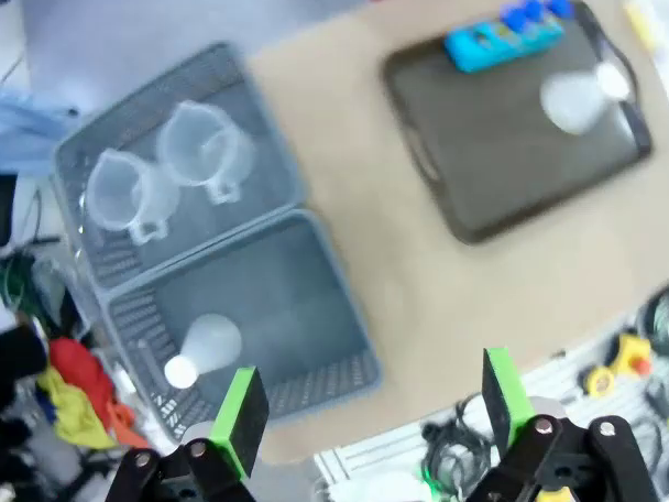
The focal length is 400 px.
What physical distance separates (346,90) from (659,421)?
1.011m

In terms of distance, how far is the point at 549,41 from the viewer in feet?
1.552

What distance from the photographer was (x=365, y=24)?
52.4 cm

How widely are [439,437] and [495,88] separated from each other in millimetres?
618

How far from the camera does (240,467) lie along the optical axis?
0.099m

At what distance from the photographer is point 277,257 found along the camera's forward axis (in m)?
0.560

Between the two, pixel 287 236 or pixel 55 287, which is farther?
pixel 55 287

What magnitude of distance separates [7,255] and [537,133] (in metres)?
1.982

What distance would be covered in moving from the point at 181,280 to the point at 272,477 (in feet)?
4.160

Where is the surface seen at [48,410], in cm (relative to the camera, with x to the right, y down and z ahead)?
(-124.5, 68.6, 132.5)

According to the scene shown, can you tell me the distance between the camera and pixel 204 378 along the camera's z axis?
58.2cm

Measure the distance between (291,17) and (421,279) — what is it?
1.330 m

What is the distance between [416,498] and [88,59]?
81.23 inches

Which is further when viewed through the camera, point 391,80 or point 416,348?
point 416,348

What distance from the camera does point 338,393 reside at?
457mm

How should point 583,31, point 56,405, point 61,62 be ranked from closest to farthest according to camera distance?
point 583,31 → point 56,405 → point 61,62

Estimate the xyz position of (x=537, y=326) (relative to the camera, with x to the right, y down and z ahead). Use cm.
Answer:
(31.2, 11.5, 55.3)

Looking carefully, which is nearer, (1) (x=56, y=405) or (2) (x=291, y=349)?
(2) (x=291, y=349)

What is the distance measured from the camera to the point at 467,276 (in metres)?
0.553

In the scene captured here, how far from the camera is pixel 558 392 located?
0.694 metres

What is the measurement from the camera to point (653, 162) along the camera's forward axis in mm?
513

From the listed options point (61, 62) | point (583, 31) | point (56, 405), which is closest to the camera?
point (583, 31)

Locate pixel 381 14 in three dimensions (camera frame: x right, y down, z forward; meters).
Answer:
(0.069, -0.350, 0.520)
